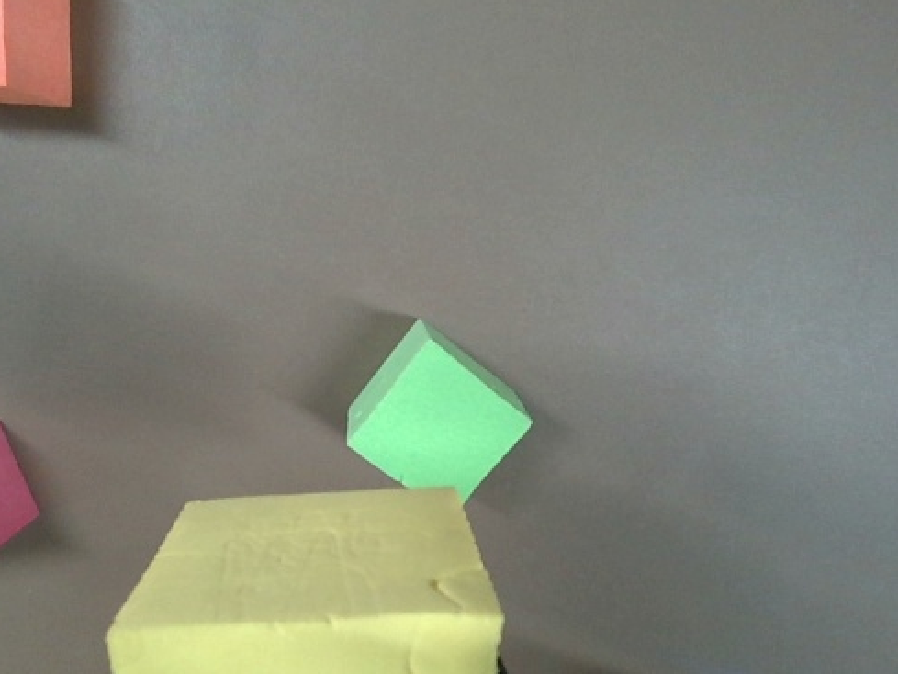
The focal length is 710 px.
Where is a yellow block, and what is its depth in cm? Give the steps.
Position in the image: (302, 643)
Endpoints: (111, 662), (494, 662)
Size in the image = 494 - 111 = 383 px
Real size: about 6.2 cm
Distance from the camera = focal length * real size / size in the image = 710 * 6.2 / 383 = 11.5 cm
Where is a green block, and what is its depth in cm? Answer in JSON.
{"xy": [437, 421], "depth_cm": 31.2}
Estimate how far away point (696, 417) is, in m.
0.367
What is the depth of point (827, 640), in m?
0.395
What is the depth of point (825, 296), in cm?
34.9
